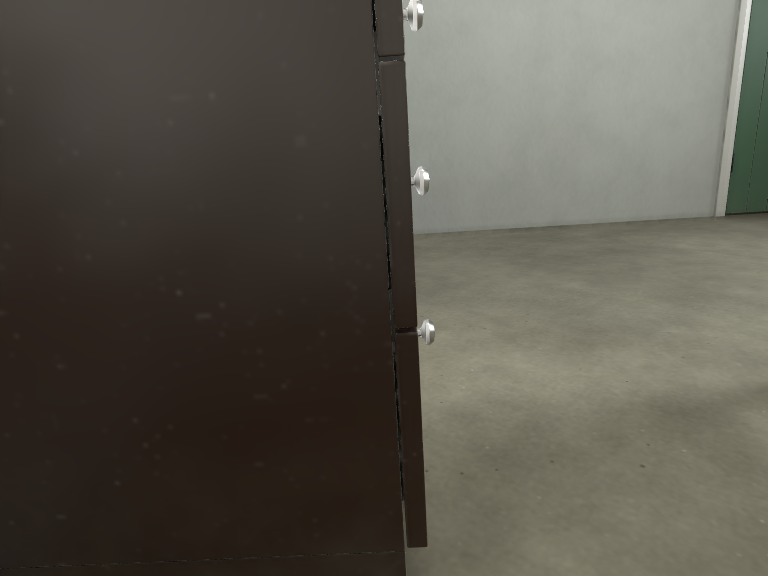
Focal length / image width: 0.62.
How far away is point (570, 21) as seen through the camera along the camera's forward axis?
216.3 centimetres

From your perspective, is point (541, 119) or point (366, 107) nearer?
point (366, 107)

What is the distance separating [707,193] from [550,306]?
1.687 meters

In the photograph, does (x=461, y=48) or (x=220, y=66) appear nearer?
(x=220, y=66)

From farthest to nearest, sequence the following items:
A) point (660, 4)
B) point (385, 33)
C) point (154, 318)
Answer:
point (660, 4), point (154, 318), point (385, 33)

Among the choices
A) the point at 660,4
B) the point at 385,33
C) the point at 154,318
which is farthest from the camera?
the point at 660,4

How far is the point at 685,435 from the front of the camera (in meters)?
0.672

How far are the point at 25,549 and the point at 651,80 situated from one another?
2.645 m

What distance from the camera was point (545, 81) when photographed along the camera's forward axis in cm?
223.1

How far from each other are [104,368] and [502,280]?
1.266 meters

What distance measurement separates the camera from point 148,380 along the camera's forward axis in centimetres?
37.7

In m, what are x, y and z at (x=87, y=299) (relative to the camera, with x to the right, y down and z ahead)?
(-0.219, 0.009, 0.360)

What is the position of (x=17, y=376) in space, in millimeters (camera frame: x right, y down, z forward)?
(-284, 69, 377)

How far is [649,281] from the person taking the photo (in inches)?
54.71

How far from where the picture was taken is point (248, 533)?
0.415 m

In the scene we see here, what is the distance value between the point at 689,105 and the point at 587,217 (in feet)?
2.174

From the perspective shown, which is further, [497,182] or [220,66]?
[497,182]

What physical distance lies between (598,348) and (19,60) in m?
0.968

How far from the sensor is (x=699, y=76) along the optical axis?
2.219m

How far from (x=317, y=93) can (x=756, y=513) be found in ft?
2.030

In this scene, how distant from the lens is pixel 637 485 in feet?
1.907

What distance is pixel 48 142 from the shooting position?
33.0 cm

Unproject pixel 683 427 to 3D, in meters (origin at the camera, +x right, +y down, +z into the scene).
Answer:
(0.425, 0.198, 0.690)
